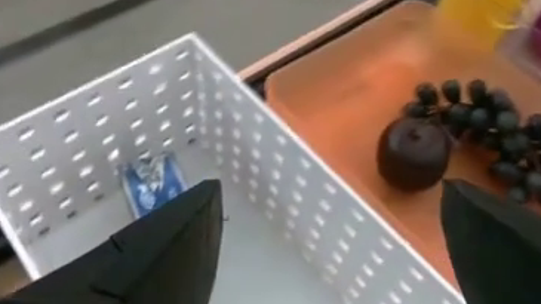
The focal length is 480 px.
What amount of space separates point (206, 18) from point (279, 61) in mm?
1356

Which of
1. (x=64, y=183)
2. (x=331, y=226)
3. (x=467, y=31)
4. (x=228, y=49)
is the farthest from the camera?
(x=228, y=49)

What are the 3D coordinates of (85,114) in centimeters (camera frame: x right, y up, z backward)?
(-10.6, 2.2, -27.9)

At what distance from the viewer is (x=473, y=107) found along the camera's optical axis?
38.6 centimetres

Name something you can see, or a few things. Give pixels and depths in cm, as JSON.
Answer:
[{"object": "blue-labelled can", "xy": [153, 184], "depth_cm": 27.8}, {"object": "basket", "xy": [301, 197], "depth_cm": 29.3}]

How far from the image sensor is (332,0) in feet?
5.946

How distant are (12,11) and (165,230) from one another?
1.891 meters

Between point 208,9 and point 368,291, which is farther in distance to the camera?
point 208,9

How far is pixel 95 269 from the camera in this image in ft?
0.219

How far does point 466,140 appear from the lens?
0.413 meters

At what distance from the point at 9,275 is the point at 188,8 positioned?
1.536 m

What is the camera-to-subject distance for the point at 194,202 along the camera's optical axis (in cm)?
9.2

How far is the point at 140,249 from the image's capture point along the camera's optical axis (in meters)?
0.073

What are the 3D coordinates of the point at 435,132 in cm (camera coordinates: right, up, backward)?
(12.5, 1.5, -35.9)

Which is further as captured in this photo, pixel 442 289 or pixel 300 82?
pixel 300 82

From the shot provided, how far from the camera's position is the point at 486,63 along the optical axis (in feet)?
1.317

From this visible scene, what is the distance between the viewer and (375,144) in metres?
0.410

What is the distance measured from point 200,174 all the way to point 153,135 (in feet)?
0.177
